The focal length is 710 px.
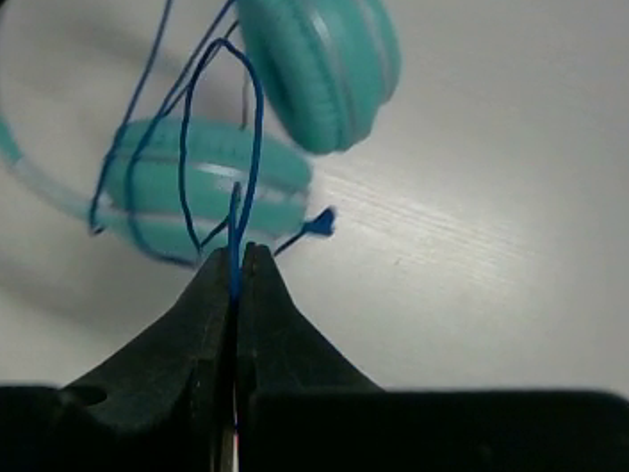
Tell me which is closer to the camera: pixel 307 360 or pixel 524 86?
pixel 307 360

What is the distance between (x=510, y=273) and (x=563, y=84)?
0.14 metres

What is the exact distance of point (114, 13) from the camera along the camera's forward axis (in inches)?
17.34

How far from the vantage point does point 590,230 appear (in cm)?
45.7

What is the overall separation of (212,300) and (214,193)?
0.17 metres

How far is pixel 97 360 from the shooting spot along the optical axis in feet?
1.32

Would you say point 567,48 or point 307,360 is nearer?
point 307,360

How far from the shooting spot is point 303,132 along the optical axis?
302mm

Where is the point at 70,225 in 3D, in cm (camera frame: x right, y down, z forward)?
(-14.6, -0.6, 41.3)

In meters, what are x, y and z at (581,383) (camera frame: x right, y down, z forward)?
(0.159, 0.087, 0.439)

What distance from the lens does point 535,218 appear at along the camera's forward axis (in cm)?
45.4

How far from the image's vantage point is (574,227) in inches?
17.96

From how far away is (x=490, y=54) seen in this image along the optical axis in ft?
1.54

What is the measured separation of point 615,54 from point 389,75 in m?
0.25

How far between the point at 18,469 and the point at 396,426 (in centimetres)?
1.7

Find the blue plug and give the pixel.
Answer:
[316, 221]

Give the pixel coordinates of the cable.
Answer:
(237, 207)

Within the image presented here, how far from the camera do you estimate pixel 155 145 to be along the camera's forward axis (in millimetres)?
275

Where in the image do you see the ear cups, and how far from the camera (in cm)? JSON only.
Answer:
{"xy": [316, 59], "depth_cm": 28.2}

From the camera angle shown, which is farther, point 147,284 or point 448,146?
point 448,146
